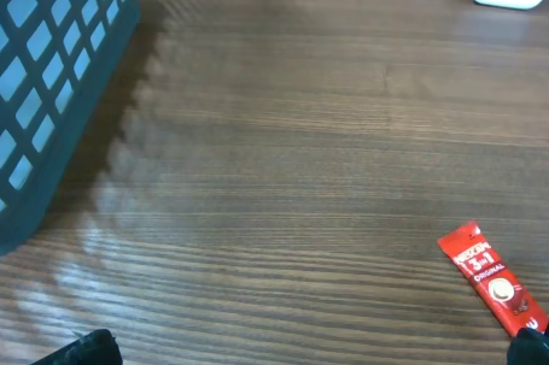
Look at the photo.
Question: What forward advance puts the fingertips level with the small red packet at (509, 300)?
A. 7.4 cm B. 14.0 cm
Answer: B

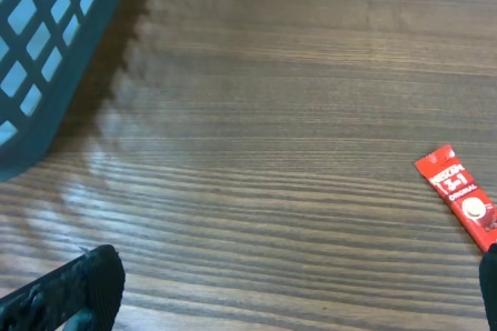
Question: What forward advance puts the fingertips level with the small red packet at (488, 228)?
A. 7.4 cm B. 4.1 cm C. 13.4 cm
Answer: C

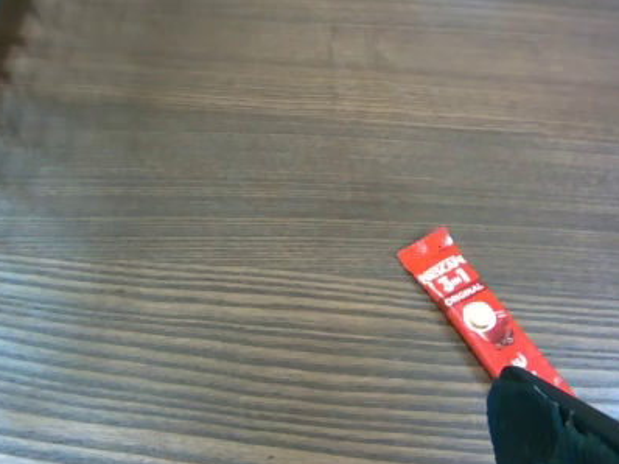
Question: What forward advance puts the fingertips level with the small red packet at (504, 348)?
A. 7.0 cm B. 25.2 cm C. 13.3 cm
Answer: C

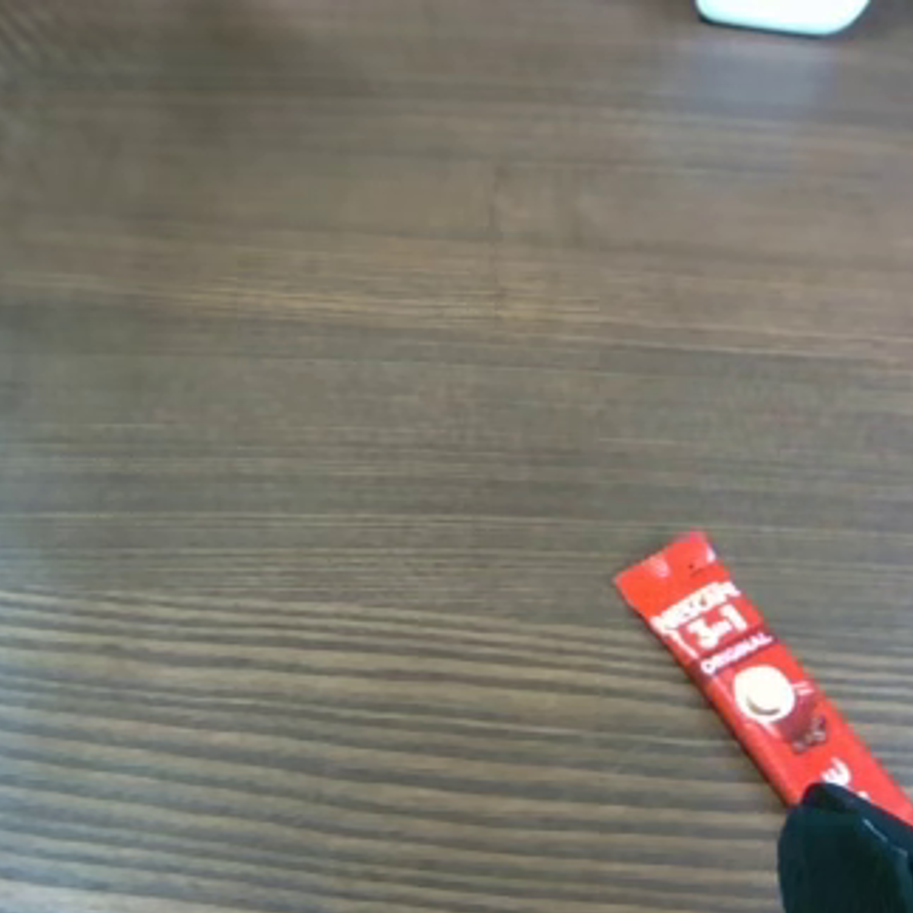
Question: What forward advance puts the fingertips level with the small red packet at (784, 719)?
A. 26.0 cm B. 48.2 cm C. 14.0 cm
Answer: C

